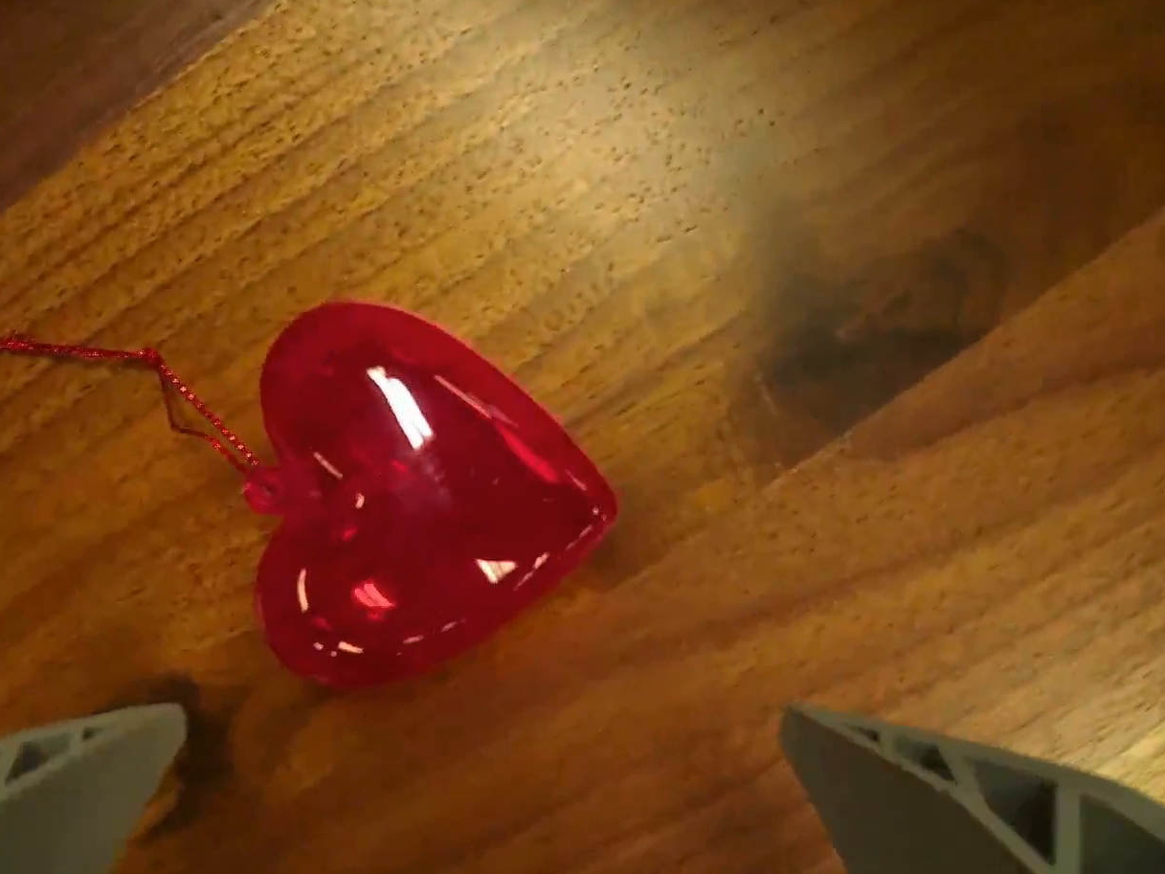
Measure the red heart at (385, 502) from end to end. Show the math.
Physical span ≈ 6.3 cm
Opposite edges: (263, 363), (495, 628)
Span in pixels = √((495 - 263)² + (628 - 363)²) = 352 px
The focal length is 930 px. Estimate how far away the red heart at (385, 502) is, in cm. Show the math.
Distance = focal length · physical span / span in pixels = 930 · 6.3 / 352 = 16.6 cm
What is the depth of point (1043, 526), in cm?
16.7
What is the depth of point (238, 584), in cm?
17.6
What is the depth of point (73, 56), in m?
0.170
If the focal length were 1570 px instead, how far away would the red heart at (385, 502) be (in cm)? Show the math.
Distance = focal length · physical span / span in pixels = 1570 · 6.3 / 352 = 28.1 cm
